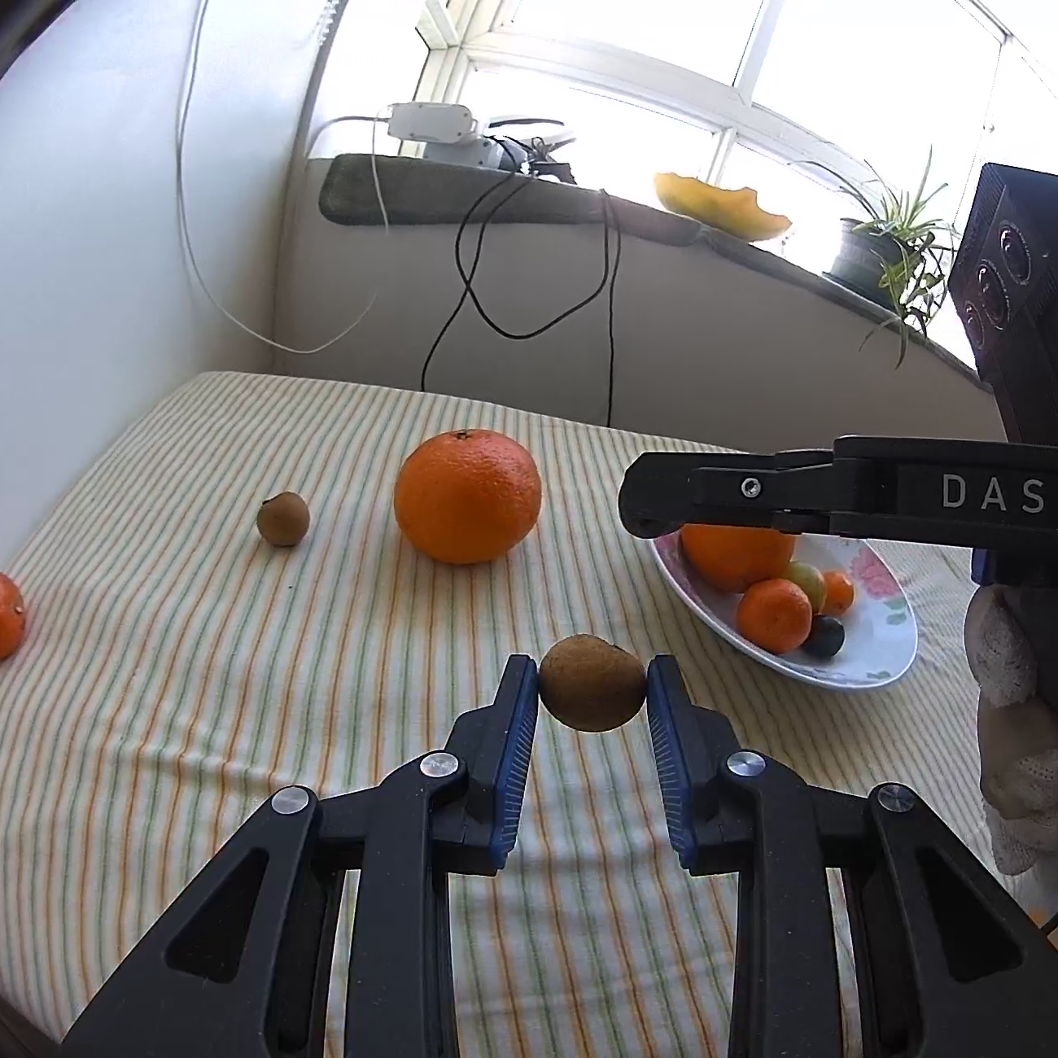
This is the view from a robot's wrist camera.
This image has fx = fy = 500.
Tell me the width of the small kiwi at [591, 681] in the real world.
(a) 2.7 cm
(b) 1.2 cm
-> a
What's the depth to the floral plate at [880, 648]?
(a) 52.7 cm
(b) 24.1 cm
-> b
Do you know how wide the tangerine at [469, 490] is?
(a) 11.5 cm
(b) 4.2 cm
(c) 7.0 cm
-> c
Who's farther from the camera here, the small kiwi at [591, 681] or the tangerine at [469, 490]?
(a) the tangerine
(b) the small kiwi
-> a
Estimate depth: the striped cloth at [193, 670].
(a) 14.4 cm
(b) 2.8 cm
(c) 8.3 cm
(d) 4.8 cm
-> a
